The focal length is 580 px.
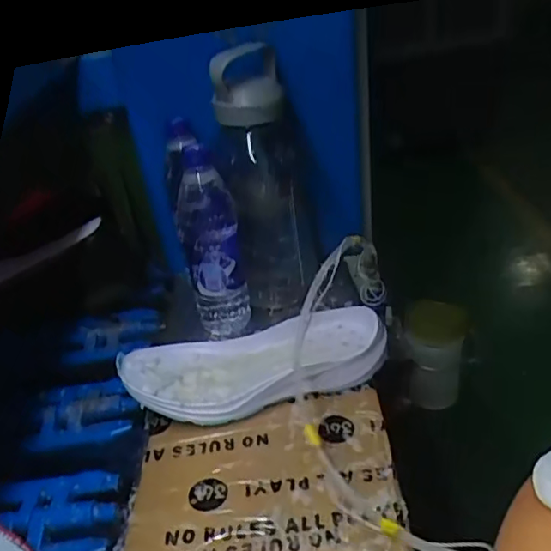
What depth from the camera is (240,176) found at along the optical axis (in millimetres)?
669

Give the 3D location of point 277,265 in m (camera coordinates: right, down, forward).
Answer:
(0.003, -0.012, 0.713)

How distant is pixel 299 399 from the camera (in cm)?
57.9

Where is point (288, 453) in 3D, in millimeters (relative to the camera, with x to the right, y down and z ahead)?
(12, 167, 540)

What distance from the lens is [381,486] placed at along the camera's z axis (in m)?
0.499

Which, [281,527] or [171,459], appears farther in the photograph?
[171,459]

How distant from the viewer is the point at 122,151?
2.479ft

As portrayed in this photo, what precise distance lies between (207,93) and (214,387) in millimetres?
310

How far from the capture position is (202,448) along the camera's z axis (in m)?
0.555

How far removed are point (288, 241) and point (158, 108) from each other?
0.717 ft

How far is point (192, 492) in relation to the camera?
510 millimetres

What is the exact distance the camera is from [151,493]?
52.0 centimetres

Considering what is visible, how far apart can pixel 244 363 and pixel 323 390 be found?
88 mm

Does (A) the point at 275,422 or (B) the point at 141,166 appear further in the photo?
(B) the point at 141,166

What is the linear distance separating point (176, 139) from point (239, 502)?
41.3 centimetres

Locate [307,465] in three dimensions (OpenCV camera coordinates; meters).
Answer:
(0.029, 0.173, 0.523)

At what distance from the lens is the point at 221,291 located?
2.164ft

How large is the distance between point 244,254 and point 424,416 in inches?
13.41

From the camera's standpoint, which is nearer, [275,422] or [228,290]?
[275,422]

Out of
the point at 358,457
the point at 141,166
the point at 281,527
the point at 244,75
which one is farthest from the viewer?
the point at 141,166

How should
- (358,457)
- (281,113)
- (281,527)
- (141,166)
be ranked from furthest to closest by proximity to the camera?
(141,166)
(281,113)
(358,457)
(281,527)

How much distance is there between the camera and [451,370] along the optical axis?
747mm

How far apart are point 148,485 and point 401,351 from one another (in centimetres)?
35.8
